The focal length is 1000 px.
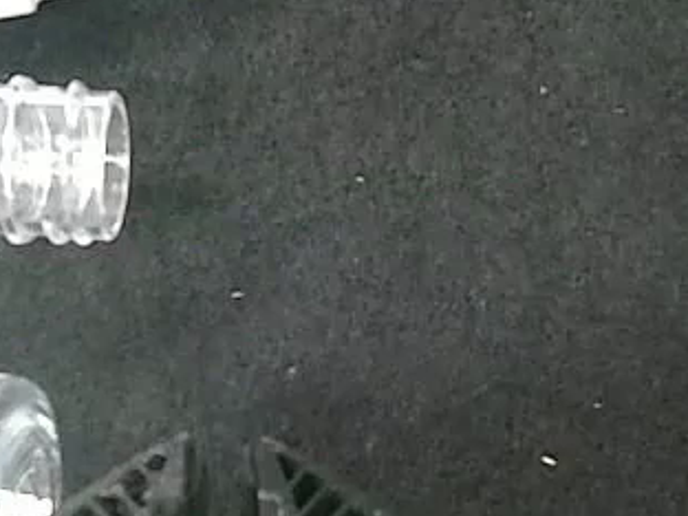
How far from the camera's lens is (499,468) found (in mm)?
136

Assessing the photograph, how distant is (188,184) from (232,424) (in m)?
0.035

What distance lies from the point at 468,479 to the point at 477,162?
44 millimetres

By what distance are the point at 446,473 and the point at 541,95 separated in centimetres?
5.4

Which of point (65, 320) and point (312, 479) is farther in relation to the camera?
point (65, 320)

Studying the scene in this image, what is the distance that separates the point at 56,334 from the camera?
0.458 ft

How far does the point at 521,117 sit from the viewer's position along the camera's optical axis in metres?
0.143

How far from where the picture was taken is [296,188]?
0.142 metres

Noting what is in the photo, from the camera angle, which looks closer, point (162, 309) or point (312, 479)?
point (312, 479)

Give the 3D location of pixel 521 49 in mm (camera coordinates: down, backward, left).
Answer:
(-29, -145, -25)

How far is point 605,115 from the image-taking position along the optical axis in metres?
0.143

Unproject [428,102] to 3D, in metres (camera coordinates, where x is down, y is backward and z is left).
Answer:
(-0.022, -0.144, -0.012)

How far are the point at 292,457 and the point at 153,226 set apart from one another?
4.1cm

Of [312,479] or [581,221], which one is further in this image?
[581,221]

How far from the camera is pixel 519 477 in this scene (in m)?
0.136

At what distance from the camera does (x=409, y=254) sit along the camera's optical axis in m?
0.141

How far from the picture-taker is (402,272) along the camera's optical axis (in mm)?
140

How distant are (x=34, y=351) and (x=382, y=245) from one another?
0.169 feet

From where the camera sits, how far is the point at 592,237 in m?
0.141

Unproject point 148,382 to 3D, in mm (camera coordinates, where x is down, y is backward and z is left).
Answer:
(18, -138, 27)

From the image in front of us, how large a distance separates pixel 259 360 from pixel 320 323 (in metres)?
0.010
